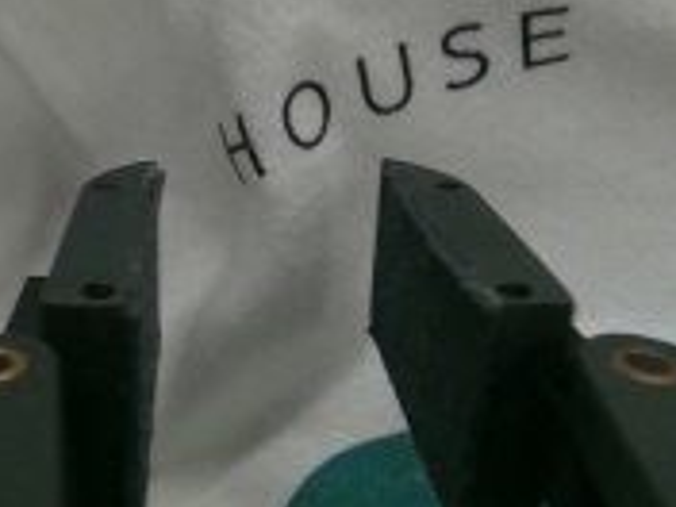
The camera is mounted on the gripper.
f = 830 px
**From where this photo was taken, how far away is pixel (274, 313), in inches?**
The depth is 4.9 in.

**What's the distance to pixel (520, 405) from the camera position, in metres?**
It's roughly 0.077 m from the lens.

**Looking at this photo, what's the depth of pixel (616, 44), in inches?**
Its depth is about 4.5 in.

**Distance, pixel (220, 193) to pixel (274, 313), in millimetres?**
roughly 19 mm

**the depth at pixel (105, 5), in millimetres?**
I'd say 123 mm.

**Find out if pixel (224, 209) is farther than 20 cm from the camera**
no

